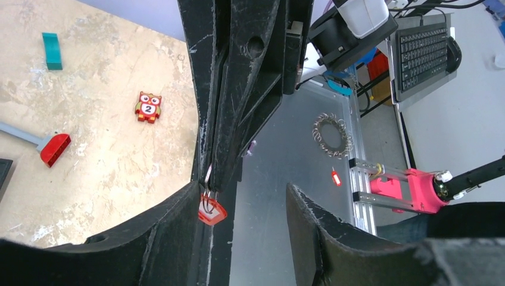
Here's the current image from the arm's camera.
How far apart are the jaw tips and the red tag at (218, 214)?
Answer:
0.8 in
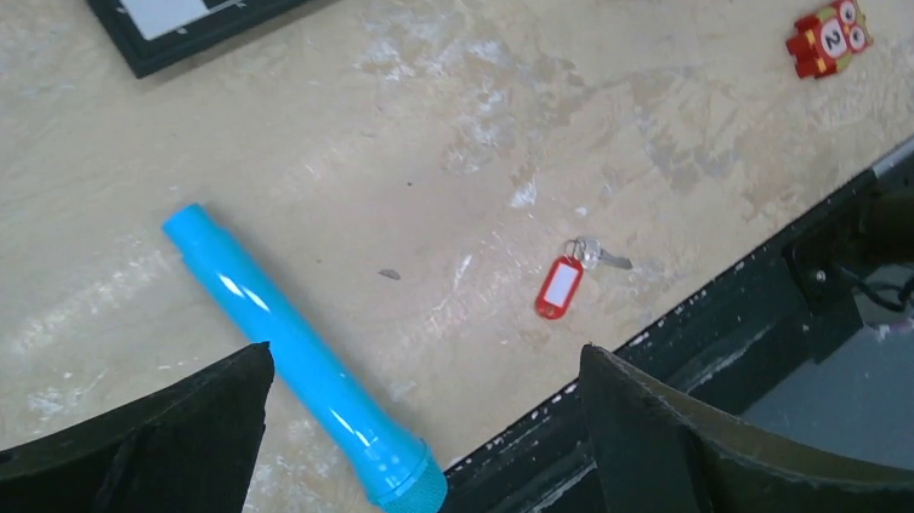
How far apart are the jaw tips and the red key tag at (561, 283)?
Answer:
9.8 in
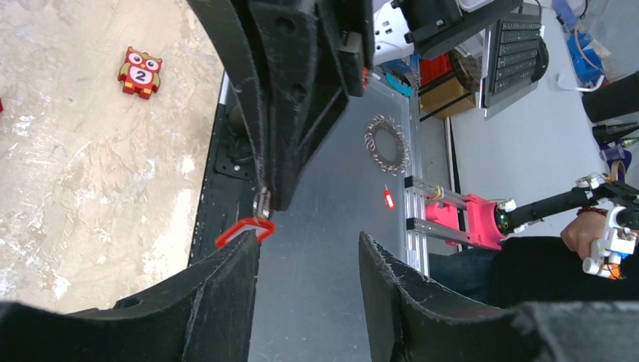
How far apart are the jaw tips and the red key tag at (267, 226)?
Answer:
1.6 in
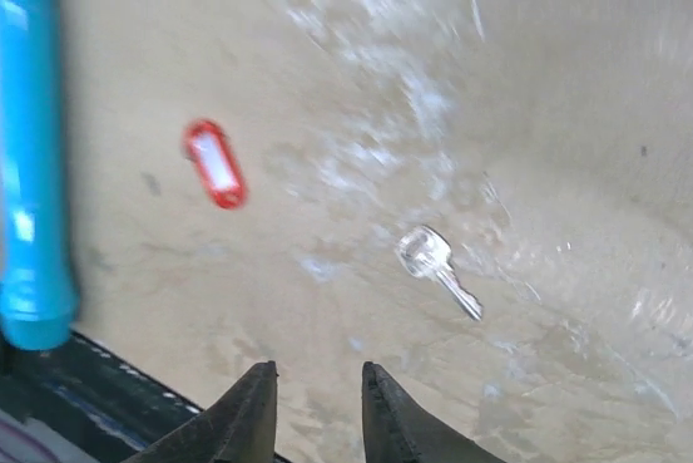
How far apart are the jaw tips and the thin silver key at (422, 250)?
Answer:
5.5 in
